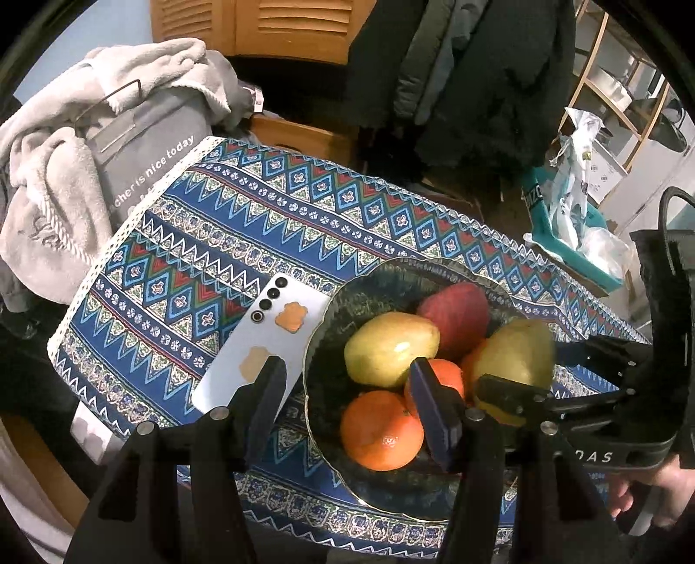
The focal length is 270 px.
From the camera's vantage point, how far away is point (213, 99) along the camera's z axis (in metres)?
0.288

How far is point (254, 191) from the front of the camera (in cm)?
29.6

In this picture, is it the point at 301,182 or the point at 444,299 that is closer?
the point at 444,299

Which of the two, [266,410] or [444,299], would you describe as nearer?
[266,410]

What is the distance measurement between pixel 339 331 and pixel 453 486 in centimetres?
19.5

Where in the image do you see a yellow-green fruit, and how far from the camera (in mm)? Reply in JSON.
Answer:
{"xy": [390, 347], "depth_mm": 196}

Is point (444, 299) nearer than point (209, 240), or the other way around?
point (444, 299)

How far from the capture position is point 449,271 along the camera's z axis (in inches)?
11.20

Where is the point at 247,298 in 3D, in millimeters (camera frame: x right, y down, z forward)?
(-99, 5, 256)

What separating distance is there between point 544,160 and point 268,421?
654 millimetres

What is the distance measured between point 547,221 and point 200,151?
639 mm

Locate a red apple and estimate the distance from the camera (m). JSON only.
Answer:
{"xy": [457, 313], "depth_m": 0.214}

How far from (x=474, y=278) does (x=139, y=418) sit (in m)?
0.357

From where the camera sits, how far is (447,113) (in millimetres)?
373

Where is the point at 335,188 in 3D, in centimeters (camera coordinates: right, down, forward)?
(-1.3, -13.0, 31.5)

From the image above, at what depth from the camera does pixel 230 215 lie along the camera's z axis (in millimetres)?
286

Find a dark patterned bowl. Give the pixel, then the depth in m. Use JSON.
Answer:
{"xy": [377, 277], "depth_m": 0.287}

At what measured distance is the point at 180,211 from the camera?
0.263 m

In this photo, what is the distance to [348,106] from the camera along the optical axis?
457 millimetres

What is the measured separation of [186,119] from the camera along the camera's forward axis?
0.282 metres

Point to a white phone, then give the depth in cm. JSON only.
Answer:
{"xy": [261, 347], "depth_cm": 22.7}
